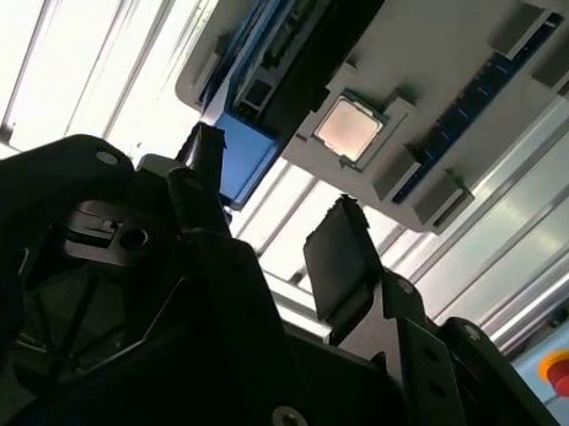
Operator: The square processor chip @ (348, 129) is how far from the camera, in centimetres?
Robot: 31.1 centimetres
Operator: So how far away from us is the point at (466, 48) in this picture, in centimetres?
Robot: 29.7 centimetres
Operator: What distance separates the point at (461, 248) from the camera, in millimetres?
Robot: 386 millimetres
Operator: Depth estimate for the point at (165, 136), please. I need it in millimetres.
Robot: 327 millimetres
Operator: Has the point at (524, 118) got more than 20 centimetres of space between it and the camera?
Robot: yes
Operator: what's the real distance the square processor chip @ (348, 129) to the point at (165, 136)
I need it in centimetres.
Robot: 12.2 centimetres
